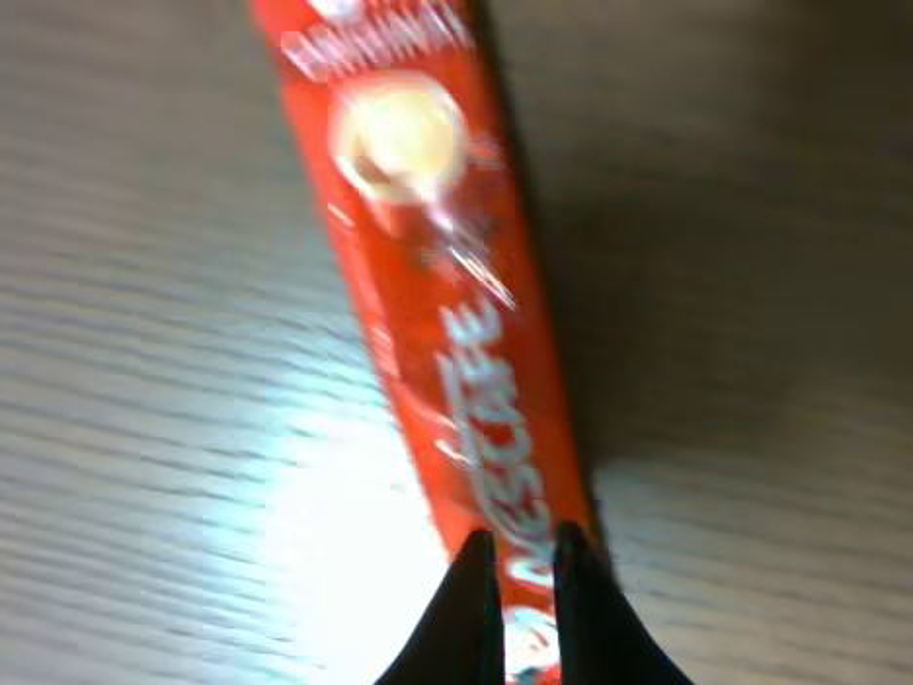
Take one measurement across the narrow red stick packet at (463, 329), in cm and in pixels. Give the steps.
True span ~ 2.9 cm
Edges: (375, 357), (543, 305)
Span in pixels = sqrt((543 - 375)**2 + (357 - 305)**2) = 176 px
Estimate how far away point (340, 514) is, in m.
0.118
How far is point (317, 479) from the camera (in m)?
0.117
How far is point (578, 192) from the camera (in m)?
0.104
